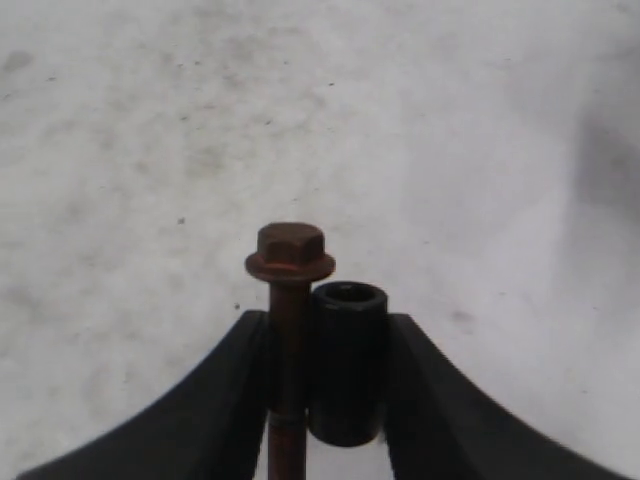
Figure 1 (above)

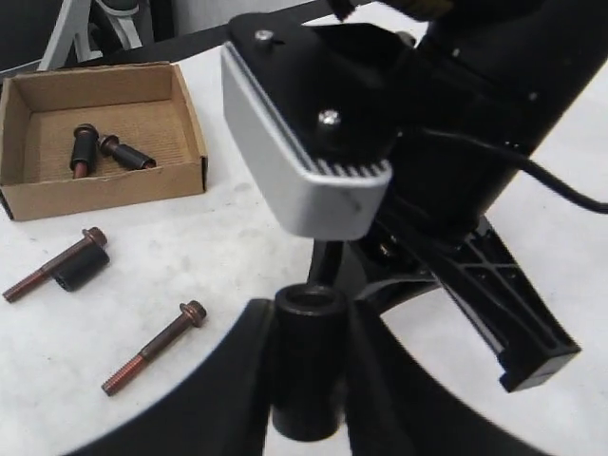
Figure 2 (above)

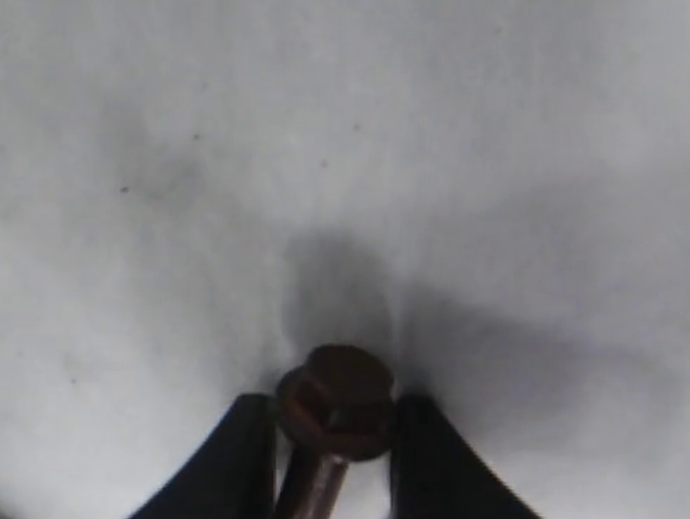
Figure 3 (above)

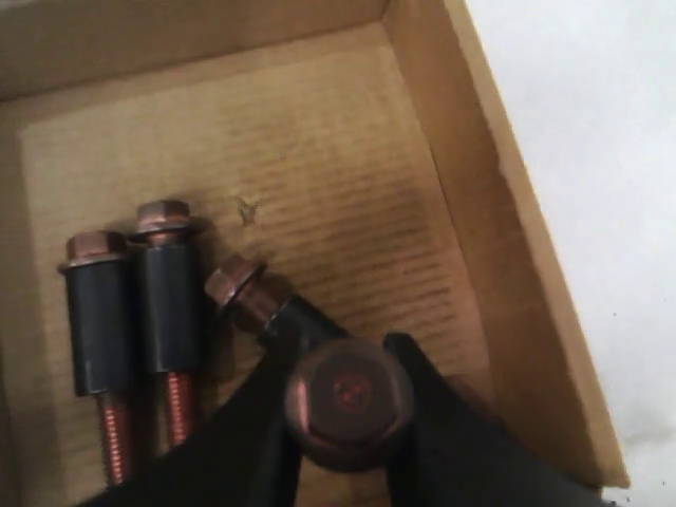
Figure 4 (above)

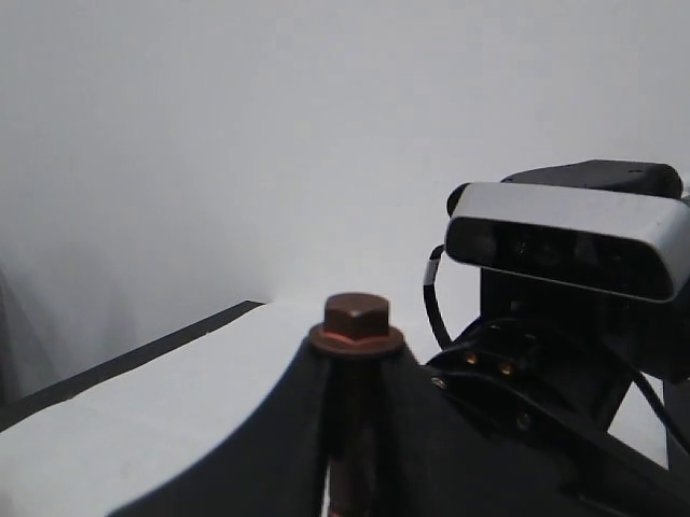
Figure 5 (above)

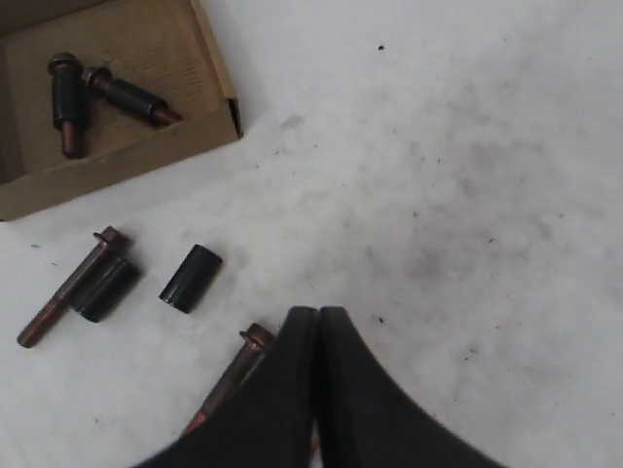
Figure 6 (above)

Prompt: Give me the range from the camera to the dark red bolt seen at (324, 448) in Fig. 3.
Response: I'd estimate 10.3 centimetres.

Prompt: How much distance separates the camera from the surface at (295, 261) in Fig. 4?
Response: The surface at (295, 261) in Fig. 4 sits about 16.4 centimetres away.

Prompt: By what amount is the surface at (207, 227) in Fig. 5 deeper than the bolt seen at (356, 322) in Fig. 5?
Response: 87.4 centimetres behind.

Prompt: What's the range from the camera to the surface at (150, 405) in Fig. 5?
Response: About 59.2 centimetres.

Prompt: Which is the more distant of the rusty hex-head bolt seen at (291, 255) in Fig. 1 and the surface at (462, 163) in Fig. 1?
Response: The surface at (462, 163) in Fig. 1 is deeper.

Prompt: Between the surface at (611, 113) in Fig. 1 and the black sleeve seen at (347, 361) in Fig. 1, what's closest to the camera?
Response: The black sleeve seen at (347, 361) in Fig. 1, it seems.

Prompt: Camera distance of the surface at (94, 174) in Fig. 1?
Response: Roughly 23.2 centimetres.

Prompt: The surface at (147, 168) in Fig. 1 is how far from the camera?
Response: Somewhere near 23.5 centimetres.

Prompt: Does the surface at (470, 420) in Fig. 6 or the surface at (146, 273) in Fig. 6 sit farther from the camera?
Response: The surface at (146, 273) in Fig. 6, I'd say.

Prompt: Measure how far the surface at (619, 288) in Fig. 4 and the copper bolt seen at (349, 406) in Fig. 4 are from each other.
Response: Approximately 12.5 centimetres.

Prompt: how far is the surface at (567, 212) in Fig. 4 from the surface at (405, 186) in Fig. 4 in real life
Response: ~5.4 centimetres

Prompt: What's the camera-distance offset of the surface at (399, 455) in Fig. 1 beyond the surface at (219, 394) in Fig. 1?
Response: Close to 2.4 centimetres.

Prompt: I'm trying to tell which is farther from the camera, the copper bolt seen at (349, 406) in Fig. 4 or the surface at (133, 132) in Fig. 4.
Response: The surface at (133, 132) in Fig. 4, it's more distant.

